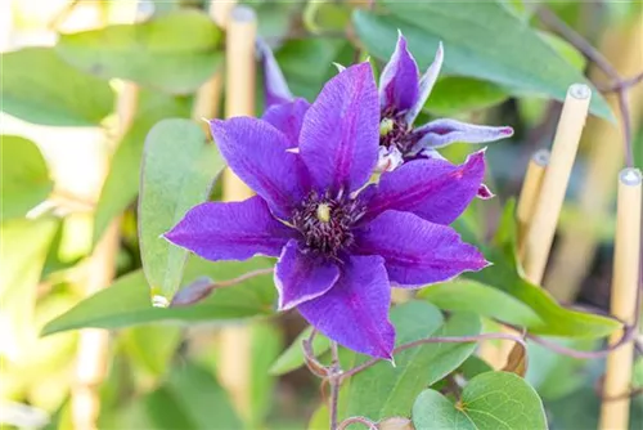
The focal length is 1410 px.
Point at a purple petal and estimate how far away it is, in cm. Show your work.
Pixel: (417, 249)
Endpoints: (356, 233), (484, 267)
Size in pixels = √((484 − 356)² + (267 − 233)²) = 132 px
True size ≈ 3.8 cm
Distance from the camera = focal length × true size ÷ size in pixels = 1410 × 3.8 ÷ 132 = 40.6 cm
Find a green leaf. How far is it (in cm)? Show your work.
Pixel: (143, 312)
Endpoints: (43, 330), (271, 286)
Size in pixels = √((271 − 43)² + (330 − 286)²) = 232 px
True size ≈ 8.4 cm
Distance from the camera = focal length × true size ÷ size in pixels = 1410 × 8.4 ÷ 232 = 51.1 cm
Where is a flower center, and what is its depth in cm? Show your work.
Pixel: (327, 222)
Endpoints: (295, 227), (363, 214)
Size in pixels = √((363 − 295)² + (227 − 214)²) = 69 px
True size ≈ 2.1 cm
Distance from the camera = focal length × true size ÷ size in pixels = 1410 × 2.1 ÷ 69 = 42.9 cm
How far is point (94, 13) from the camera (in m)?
0.580
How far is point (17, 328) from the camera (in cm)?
58.3
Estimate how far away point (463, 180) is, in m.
0.414
